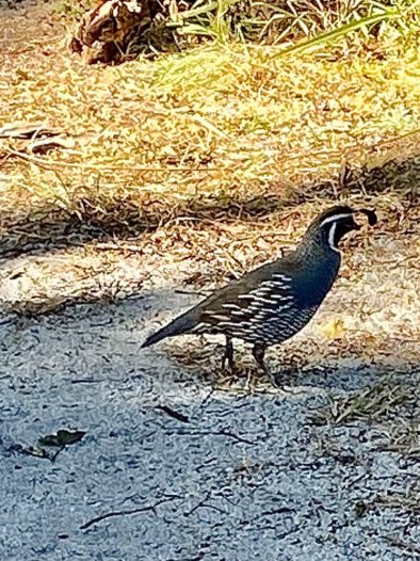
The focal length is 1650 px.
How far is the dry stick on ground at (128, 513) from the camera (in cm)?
496.1
